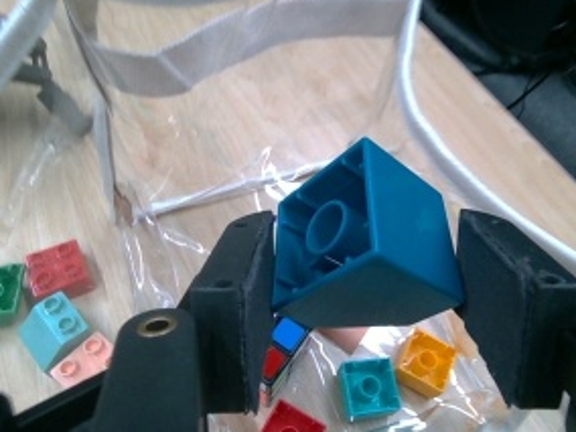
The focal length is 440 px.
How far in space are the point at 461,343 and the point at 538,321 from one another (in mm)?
266

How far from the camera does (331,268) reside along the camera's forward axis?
0.093m

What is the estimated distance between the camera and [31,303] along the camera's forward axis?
297 mm

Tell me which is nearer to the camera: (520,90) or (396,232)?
(396,232)

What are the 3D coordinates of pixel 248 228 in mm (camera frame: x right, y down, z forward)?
(-8, 3, 95)

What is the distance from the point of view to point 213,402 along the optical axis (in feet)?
0.250

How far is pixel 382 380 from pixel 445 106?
0.303 meters

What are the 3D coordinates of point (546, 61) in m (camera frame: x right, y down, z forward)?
(0.972, -0.581, 1.565)

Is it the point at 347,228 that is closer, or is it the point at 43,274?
the point at 347,228

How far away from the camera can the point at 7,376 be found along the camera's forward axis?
0.900ft

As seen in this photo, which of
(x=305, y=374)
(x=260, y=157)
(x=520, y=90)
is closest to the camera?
(x=305, y=374)

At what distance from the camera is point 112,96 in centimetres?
21.4

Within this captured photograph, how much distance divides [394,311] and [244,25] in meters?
0.186

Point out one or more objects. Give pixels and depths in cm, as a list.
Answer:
- blue brick (362, 238): 8.7 cm

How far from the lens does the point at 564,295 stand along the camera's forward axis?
0.065 meters

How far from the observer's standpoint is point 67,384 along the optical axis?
0.258 m

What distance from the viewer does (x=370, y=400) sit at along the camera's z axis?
0.863 feet

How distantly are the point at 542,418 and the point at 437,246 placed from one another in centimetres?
27.1
